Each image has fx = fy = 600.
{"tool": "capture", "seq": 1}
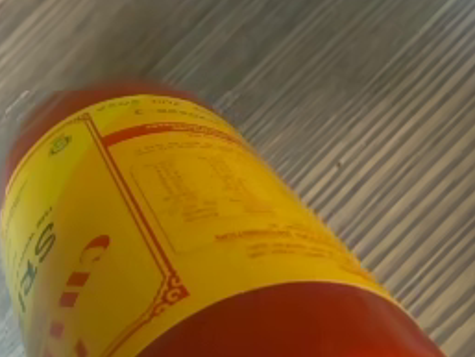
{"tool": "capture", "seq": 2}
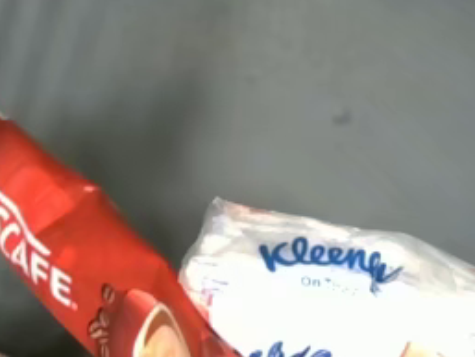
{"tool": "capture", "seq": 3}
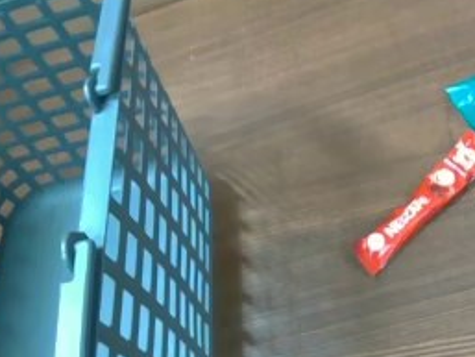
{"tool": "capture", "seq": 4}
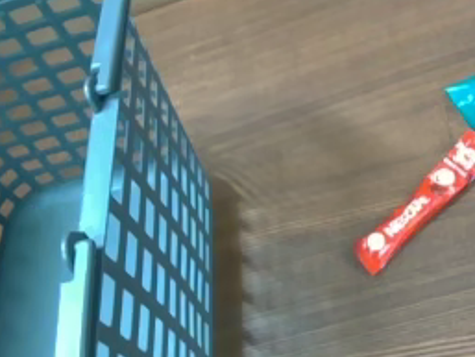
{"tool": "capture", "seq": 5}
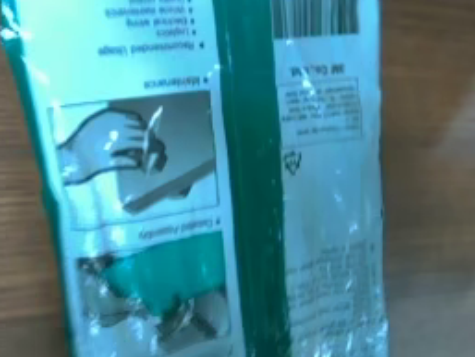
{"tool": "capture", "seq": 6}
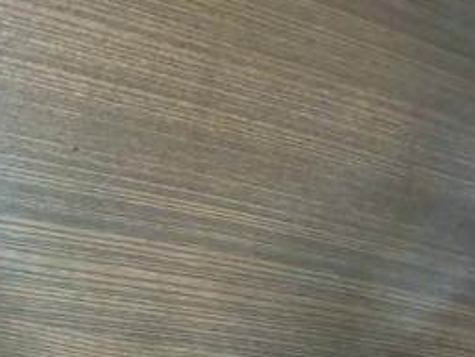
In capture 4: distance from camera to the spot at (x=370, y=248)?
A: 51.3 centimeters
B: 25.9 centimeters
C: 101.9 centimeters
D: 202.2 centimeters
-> A
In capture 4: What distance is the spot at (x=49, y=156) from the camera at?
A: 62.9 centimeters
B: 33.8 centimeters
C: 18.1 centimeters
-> A
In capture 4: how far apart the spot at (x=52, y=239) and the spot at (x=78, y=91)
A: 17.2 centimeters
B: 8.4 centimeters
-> A
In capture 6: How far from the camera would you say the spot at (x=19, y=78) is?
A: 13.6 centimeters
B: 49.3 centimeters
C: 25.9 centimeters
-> C
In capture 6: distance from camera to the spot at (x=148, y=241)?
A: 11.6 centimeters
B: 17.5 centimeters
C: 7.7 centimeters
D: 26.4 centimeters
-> D
